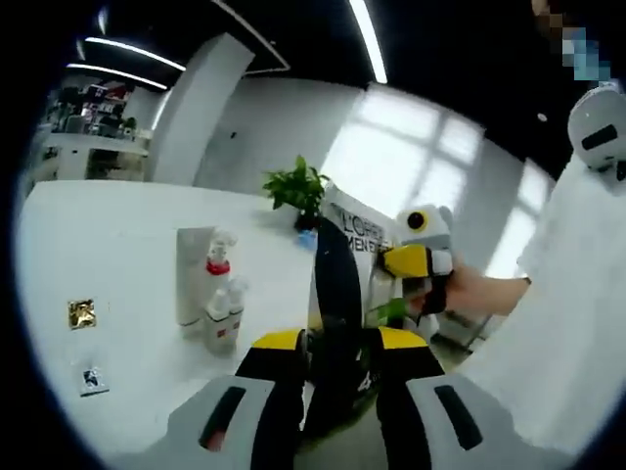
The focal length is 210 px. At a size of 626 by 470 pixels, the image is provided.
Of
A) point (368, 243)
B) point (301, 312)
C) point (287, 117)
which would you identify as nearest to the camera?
point (368, 243)

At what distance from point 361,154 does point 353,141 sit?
199mm

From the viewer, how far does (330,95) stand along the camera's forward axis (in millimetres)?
2328

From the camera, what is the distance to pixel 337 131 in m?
2.354

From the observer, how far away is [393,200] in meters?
2.266

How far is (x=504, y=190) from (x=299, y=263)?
101.32 inches

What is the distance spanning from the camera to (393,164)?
222.4 centimetres

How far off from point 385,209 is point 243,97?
2.986m

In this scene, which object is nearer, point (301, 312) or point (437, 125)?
point (301, 312)

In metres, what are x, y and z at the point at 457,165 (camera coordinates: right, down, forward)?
(1.463, -0.889, 2.006)

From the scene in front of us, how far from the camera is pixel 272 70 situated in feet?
7.840

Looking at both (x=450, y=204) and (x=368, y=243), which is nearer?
(x=368, y=243)

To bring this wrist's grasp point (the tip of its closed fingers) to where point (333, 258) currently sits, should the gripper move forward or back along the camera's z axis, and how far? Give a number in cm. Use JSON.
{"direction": "back", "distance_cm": 2.2}

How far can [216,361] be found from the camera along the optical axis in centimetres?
24.1

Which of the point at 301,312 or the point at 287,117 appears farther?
the point at 287,117

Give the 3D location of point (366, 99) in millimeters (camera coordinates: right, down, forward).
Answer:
(435, -1850, 2217)

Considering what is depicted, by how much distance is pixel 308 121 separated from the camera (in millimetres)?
2434

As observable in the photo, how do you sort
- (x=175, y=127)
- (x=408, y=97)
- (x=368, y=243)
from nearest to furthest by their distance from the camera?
(x=368, y=243) → (x=175, y=127) → (x=408, y=97)

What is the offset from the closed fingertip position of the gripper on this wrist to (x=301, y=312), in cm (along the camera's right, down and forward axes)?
(-7.2, 12.1, 35.2)

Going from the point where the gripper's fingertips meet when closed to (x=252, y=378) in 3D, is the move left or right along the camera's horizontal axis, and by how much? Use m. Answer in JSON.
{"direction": "left", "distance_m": 0.027}

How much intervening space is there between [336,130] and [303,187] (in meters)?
1.721

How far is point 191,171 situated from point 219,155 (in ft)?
2.153

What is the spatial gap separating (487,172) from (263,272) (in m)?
2.622

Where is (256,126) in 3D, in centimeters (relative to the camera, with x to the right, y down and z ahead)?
(-114.0, -171.6, 261.0)

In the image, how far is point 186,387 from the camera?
0.170m

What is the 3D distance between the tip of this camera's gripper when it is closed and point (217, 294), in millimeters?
179

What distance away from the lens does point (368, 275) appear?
0.120 metres
